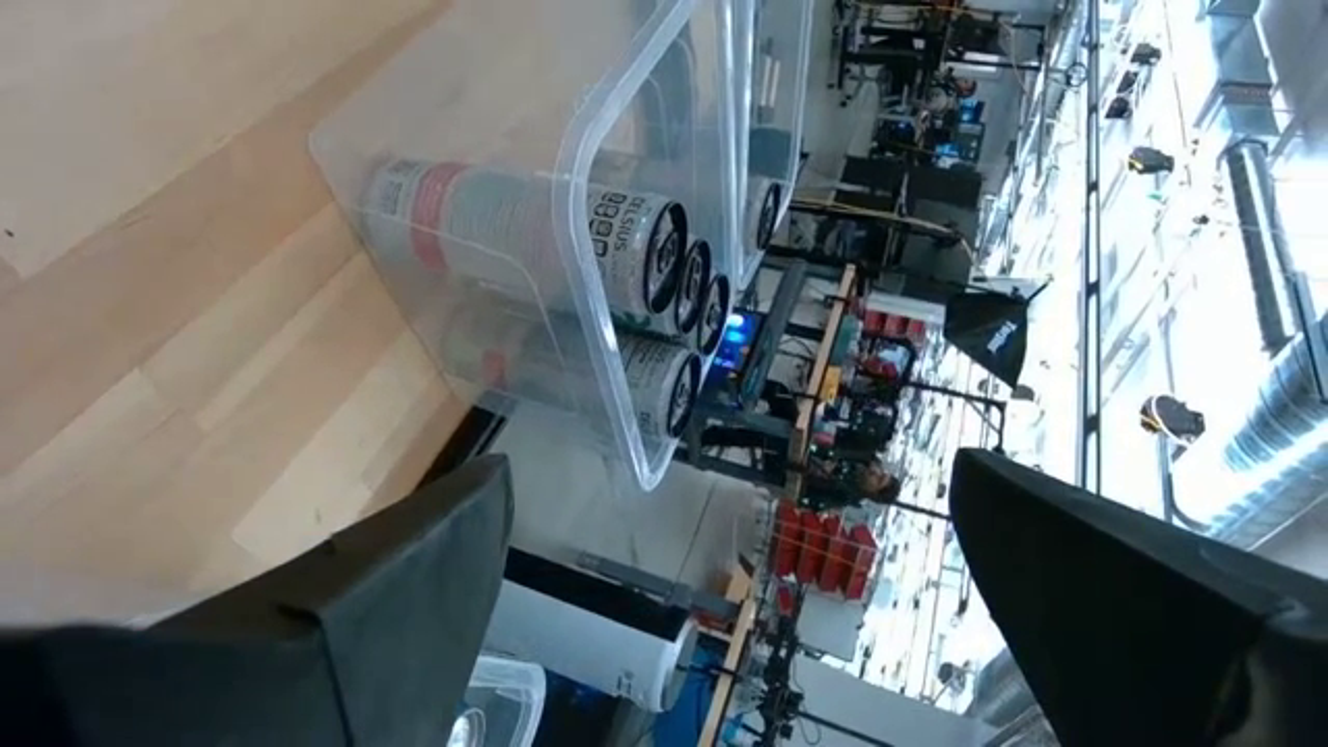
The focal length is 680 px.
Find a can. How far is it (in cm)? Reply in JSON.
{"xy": [712, 322], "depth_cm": 42.0}
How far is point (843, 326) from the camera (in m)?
3.418
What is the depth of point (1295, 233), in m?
3.357
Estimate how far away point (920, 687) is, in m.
4.179
